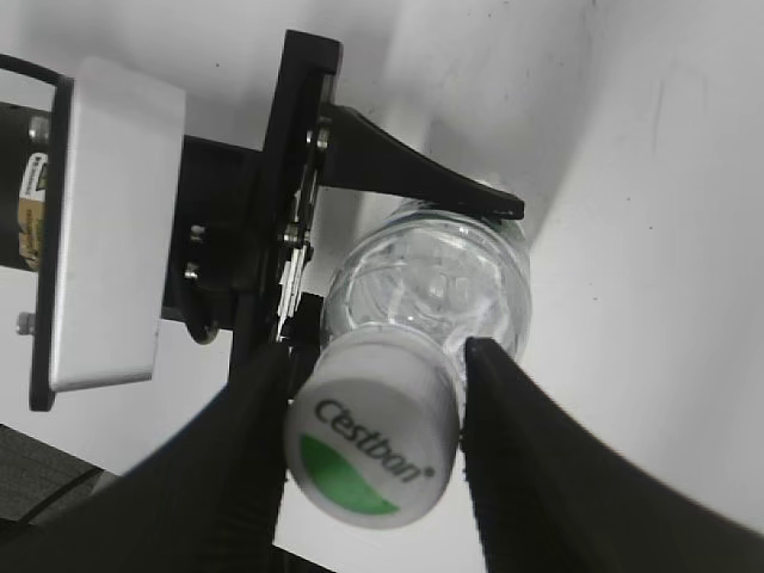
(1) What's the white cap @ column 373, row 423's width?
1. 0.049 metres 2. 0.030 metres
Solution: 2.
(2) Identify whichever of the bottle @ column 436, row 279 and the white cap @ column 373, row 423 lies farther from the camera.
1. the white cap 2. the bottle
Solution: 2.
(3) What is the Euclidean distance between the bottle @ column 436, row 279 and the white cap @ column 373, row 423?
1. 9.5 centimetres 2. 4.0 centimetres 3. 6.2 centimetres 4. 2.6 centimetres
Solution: 3.
